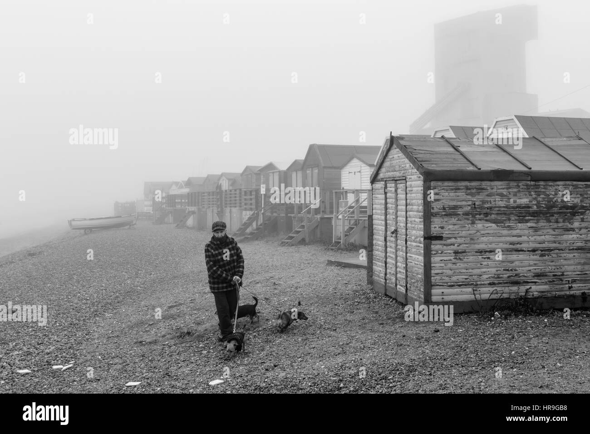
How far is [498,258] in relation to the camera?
940 centimetres

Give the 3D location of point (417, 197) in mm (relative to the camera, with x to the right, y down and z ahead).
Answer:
(2316, -368, 9617)

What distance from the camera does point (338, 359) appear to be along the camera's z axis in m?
7.53

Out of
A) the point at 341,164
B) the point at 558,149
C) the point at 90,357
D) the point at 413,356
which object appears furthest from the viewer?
the point at 341,164

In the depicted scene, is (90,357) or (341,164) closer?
(90,357)

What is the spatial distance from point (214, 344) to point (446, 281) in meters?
4.28

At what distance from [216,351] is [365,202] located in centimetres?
1829

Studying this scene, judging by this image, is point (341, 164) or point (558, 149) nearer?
point (558, 149)

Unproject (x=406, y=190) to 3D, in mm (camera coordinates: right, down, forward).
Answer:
(2230, -536, 10203)

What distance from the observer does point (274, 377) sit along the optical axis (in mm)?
6859

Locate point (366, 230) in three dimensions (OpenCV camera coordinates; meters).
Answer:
(3.06, 0.56, 21.81)

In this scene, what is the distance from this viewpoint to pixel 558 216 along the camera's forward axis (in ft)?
31.6

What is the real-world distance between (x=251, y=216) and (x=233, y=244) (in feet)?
80.6

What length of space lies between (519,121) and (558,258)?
15.7 metres

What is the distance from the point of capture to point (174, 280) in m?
16.7

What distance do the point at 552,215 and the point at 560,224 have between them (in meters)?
0.24

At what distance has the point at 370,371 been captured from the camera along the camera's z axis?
686 centimetres

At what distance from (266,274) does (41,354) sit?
842cm

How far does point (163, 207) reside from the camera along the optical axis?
59.1 meters

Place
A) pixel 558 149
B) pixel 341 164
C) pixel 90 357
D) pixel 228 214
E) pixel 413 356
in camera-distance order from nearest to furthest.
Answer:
pixel 413 356 → pixel 90 357 → pixel 558 149 → pixel 341 164 → pixel 228 214

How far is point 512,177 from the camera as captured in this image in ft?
31.0

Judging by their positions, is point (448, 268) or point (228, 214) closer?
point (448, 268)
